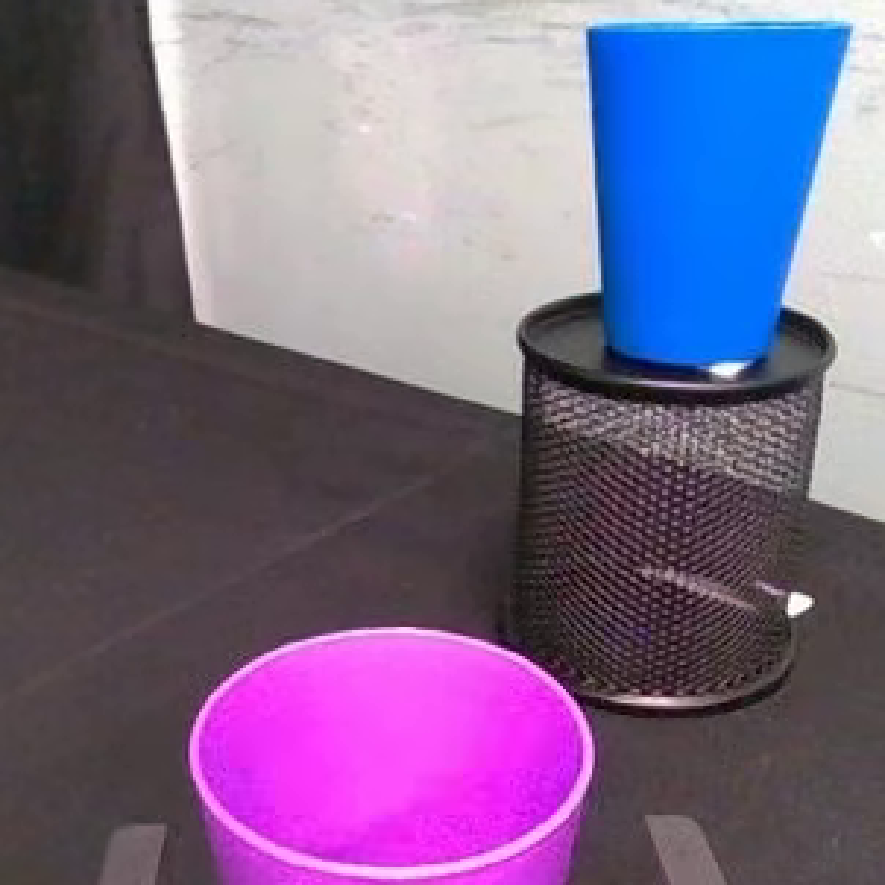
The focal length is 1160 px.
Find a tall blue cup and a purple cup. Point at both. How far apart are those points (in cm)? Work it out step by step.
Tall blue cup: pixel (710, 112), depth ≈ 26.5 cm
Purple cup: pixel (391, 778), depth ≈ 22.2 cm
Offset across the image ≈ 16.1 cm
Depth offset = 26.5 - 22.2 = 4.3 cm
Distance = √(offset across the image² + depth offset²) = √(16.1² + 4.3²) = 16.7 cm
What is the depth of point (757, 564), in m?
0.306
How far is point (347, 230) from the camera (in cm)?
96.1
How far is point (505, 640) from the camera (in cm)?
35.6
